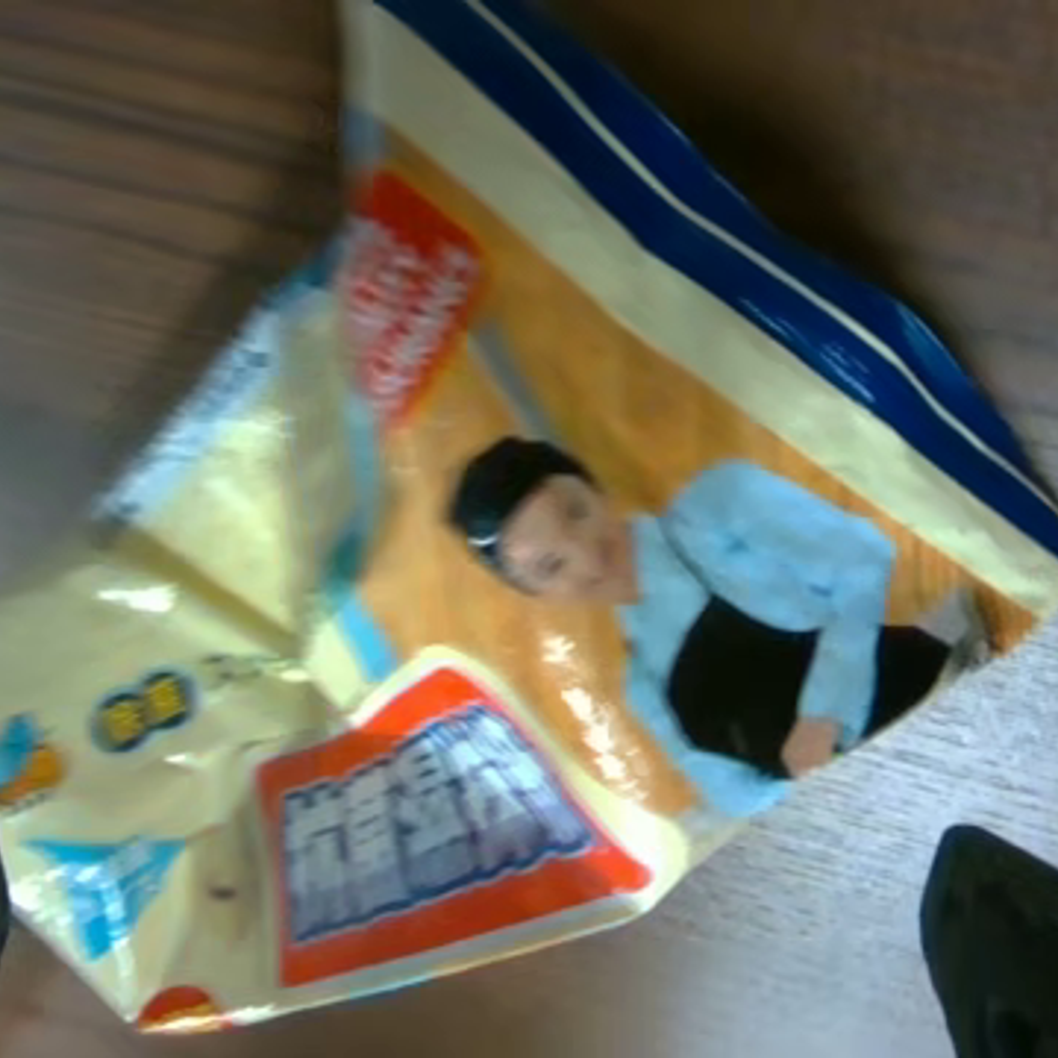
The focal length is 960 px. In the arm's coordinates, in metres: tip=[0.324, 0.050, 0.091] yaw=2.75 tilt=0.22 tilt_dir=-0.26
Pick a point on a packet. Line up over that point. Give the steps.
Packet: at (574, 524)
Going straight down, the gripper lands at: (514, 685)
Gap right in the image ≈ 0.006 m
Gap up in the image ≈ 0.023 m
Image right, in the arm's axes = (cos(yaw), sin(yaw)) = (cos(2.75), sin(2.75)) = (-0.924, 0.382)
Image up, in the arm's axes = (-sin(yaw), cos(yaw)) = (-0.382, -0.924)
Move = gap right × image right + gap up × image up = 0.006 × (-0.924, 0.382) + 0.023 × (-0.382, -0.924) = (-0.014, -0.019) m
Target = tip + move = (0.324, 0.050) + (-0.014, -0.019) = (0.310, 0.031) m
Distance to move = √((-0.014)² + (-0.019)²) = 0.024 m
Lined up already (within 0.02 m)? 0.024 ≥ 0.02, so no
